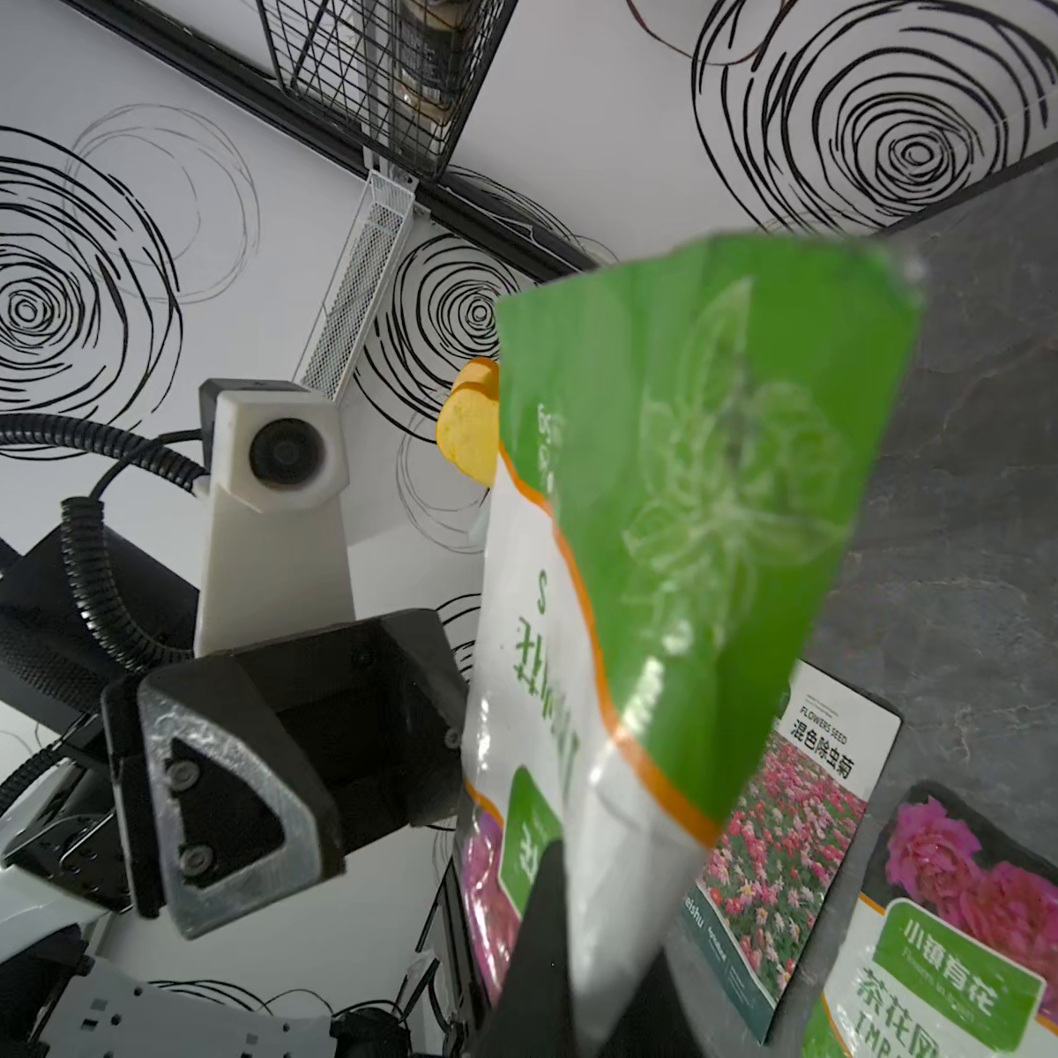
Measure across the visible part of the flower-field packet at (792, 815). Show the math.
Physical size: about 17.1 cm
Edges: (720, 980), (848, 688)
Apparent size = sqrt((848 - 720)^2 + (980 - 688)^2) = 319 px
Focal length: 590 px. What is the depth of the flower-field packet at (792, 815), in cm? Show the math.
Depth = focal length * physical size / apparent size = 590 * 17.1 / 319 = 31.6 cm
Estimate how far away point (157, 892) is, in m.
0.17
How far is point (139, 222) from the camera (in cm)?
66.0
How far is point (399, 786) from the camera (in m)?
0.20
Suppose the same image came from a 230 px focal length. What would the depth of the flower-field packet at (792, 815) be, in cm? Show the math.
Depth = focal length * physical size / apparent size = 230 * 17.1 / 319 = 12.3 cm
